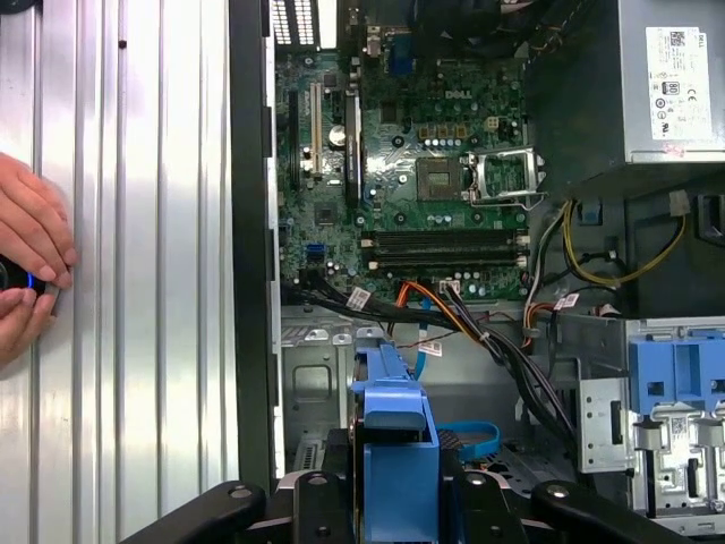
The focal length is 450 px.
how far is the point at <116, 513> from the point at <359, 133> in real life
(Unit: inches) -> about 16.8 inches
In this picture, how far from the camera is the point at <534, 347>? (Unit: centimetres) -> about 41.4 centimetres
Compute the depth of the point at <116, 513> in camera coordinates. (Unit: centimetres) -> about 43.1 centimetres
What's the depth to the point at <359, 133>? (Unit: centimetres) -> about 37.7 centimetres
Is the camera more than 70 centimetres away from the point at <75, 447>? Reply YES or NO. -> NO
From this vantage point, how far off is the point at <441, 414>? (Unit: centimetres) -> about 45.2 centimetres
